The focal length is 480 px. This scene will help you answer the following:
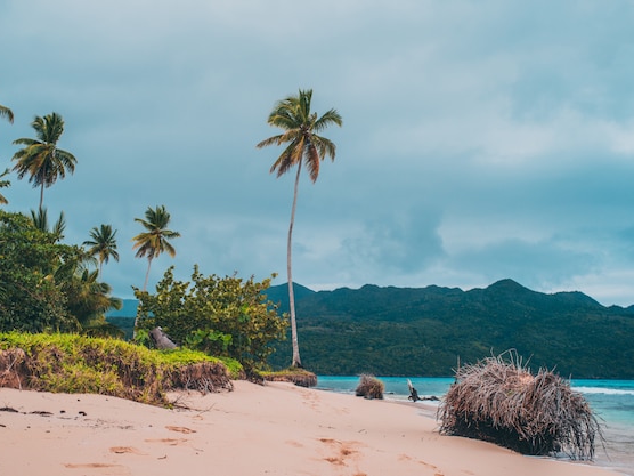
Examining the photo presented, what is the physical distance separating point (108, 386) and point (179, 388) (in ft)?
10.3

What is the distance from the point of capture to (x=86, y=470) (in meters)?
3.36

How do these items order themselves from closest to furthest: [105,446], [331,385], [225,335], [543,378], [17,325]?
1. [105,446]
2. [543,378]
3. [225,335]
4. [17,325]
5. [331,385]

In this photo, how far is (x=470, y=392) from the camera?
9081 mm

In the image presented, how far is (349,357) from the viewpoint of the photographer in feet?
259

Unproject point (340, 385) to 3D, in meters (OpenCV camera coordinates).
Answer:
(2.07, 13.11, 42.59)

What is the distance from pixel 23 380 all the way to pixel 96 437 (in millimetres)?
2920

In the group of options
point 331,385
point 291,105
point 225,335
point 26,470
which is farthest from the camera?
point 331,385

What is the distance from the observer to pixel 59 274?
78.0 feet

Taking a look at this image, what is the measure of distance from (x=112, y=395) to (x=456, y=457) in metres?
5.01

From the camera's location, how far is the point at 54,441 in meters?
3.87

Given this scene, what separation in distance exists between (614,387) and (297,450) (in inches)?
2746

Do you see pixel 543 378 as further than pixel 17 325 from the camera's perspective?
No

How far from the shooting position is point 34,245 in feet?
60.7

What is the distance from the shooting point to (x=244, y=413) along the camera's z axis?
882cm

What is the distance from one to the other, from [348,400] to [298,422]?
8.44 metres

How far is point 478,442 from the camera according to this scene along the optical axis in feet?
28.0

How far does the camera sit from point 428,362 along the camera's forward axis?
80.4 meters

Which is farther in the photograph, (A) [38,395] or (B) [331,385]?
(B) [331,385]

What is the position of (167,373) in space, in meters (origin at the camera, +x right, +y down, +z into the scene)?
(-2.96, 2.67, 9.34)

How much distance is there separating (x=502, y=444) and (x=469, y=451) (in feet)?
5.17

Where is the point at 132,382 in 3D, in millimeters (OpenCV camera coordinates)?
(-3080, 2420, 7911)

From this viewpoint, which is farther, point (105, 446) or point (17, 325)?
point (17, 325)
